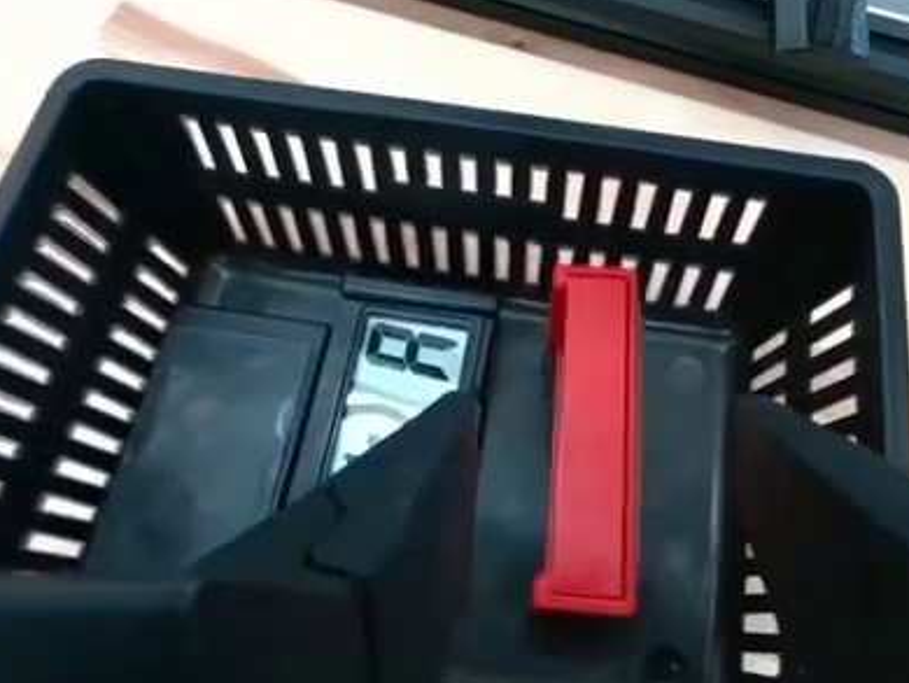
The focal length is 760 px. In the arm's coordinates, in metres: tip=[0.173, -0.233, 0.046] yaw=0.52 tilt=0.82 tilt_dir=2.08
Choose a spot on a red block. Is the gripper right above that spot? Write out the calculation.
Red block: pixel (590, 432)
Where the gripper would land: (591, 470)
Offset right in the image ≈ 0.000 m
Offset up in the image ≈ 0.007 m
Image right, in the arm's axes = (cos(yaw), sin(yaw)) = (cos(0.52), sin(0.52)) = (0.868, 0.497)
Image up, in the arm's axes = (-sin(yaw), cos(yaw)) = (-0.497, 0.868)
Move = offset right · image right + offset up · image up = 0.000 · (0.868, 0.497) + 0.007 · (-0.497, 0.868) = (-0.003, 0.006) m
Goal = tip + move = (0.173, -0.233) + (-0.003, 0.006) = (0.170, -0.227) m
Distance to move = √((-0.003)² + 0.006²) = 0.007 m
Lined up (within 0.02 m)? 0.007 < 0.02, so yes
